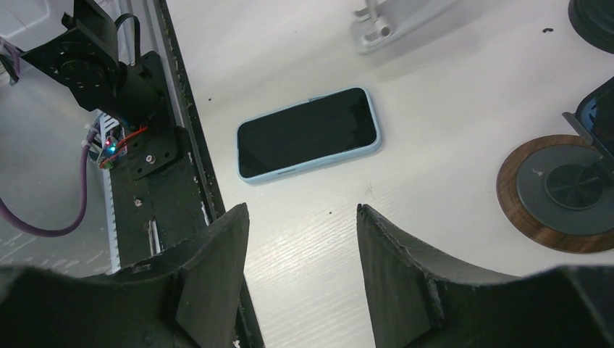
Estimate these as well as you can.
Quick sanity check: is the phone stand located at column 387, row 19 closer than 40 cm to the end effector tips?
Yes.

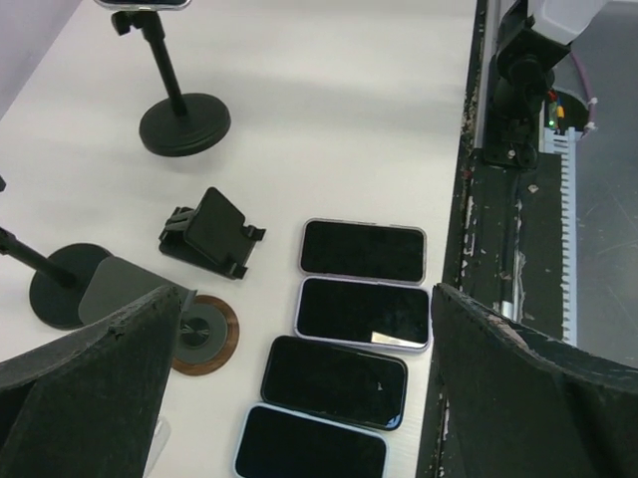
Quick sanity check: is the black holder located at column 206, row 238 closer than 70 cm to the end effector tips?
Yes.

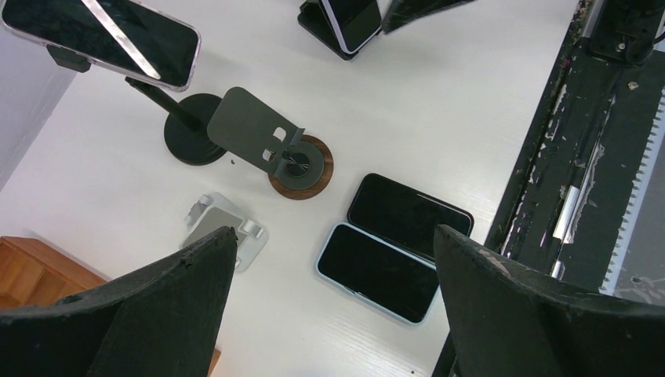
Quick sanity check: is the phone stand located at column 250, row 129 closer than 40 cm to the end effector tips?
Yes.

